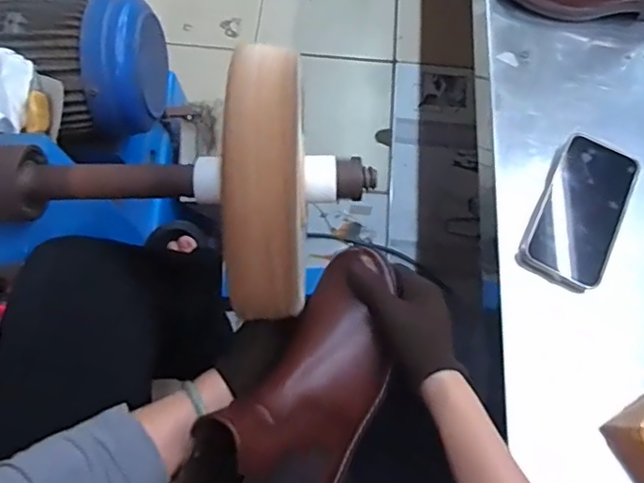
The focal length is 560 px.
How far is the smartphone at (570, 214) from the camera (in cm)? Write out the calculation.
Edge pixels: (606, 146), (553, 282)
Actual size across the line of sight ≈ 15.4 cm
Size in the image = sqrt((606 - 553)^2 + (282 - 146)^2) = 146 px
Depth = focal length * actual size / size in the image = 560 * 15.4 / 146 = 59.1 cm
